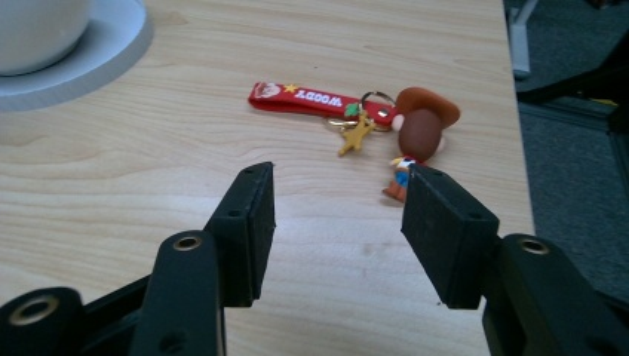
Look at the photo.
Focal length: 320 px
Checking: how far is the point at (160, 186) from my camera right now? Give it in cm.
~20.2 cm.
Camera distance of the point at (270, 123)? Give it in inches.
~9.1 in.
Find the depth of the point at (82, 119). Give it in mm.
~237 mm.
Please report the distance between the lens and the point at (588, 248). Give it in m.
~0.847 m.
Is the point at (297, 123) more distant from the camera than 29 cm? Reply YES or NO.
NO.
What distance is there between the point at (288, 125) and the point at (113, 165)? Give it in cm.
~11.9 cm.
